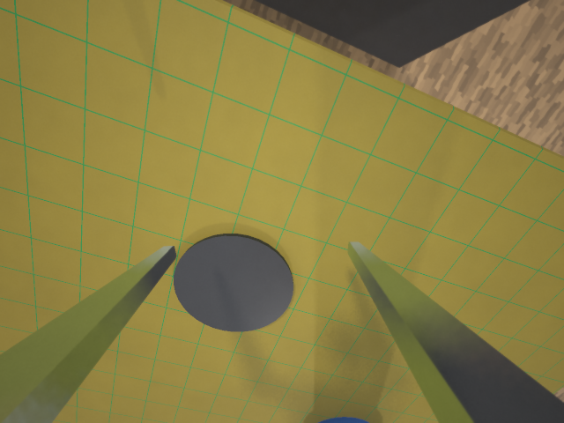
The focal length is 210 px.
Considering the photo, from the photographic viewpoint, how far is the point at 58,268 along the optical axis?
16.3 centimetres

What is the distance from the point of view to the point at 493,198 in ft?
0.480

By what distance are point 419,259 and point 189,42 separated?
207 mm

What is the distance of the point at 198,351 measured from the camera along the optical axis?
0.649 ft

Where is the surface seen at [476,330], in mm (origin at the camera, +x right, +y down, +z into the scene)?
(176, 108, 192)

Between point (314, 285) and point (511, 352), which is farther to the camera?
point (511, 352)

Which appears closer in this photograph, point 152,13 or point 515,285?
point 152,13

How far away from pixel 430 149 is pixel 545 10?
1.332 m

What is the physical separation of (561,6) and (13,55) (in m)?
1.541

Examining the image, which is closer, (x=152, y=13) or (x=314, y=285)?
(x=152, y=13)

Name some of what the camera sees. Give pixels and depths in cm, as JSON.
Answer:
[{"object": "coaster", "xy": [233, 282], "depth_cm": 16.5}]

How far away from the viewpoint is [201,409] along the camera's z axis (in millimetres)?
231

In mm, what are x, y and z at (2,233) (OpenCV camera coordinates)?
(-201, 15, 152)

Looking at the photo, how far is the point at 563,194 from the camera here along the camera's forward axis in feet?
0.479

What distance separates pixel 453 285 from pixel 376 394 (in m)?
0.148

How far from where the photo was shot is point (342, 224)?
15.2 cm

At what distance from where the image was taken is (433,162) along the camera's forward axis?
0.450 feet

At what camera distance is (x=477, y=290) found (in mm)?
175
